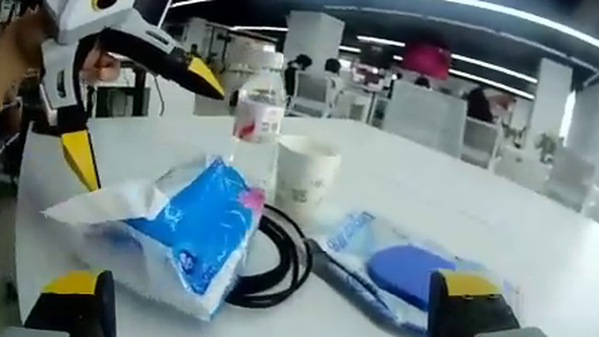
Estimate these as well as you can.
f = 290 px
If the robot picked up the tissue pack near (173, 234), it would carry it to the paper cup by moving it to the right in the frame.
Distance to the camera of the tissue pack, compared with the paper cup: closer.
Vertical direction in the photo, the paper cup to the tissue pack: down.
